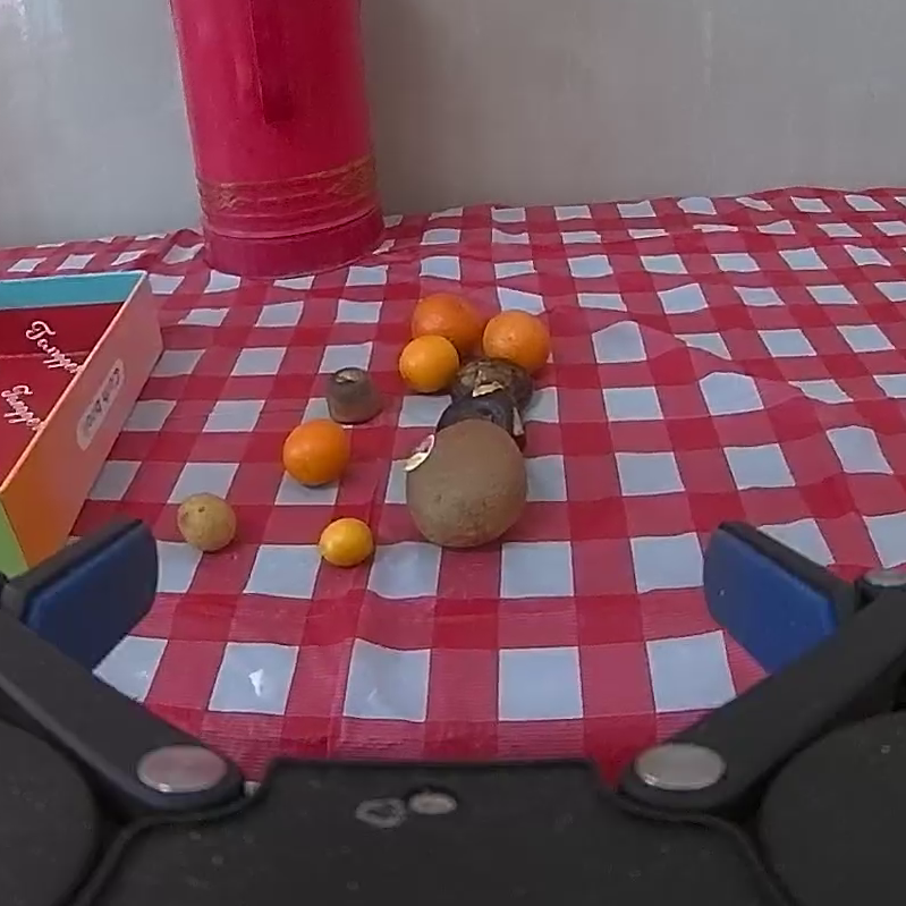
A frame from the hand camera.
Q1. If the small orange fruit seen at [319, 446] and the large brown kiwi-like fruit seen at [464, 481] got mixed up and traded places, where would the large brown kiwi-like fruit seen at [464, 481] sit relative to the small orange fruit seen at [319, 446] afterward, right or left? Return JSON.
A1. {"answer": "left"}

Q2. After turning this image a quarter turn clockwise, is the large brown kiwi-like fruit seen at [464, 481] below or above the small orange fruit seen at [319, 446]? Return JSON.
A2. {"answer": "below"}

